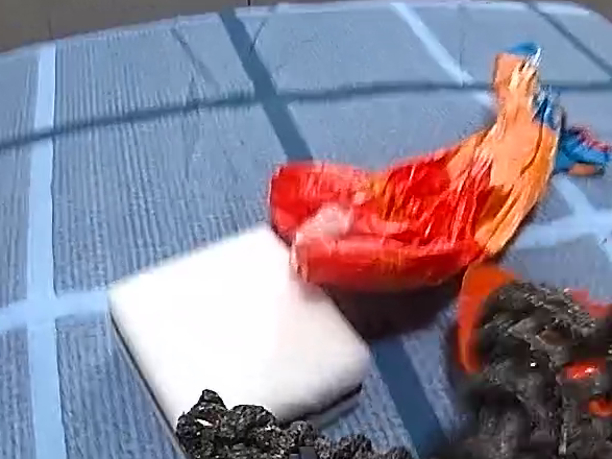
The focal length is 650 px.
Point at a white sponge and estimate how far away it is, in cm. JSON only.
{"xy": [223, 317], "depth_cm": 17.0}
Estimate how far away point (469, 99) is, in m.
0.290
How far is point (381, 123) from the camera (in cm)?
27.4
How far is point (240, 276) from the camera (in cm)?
17.8
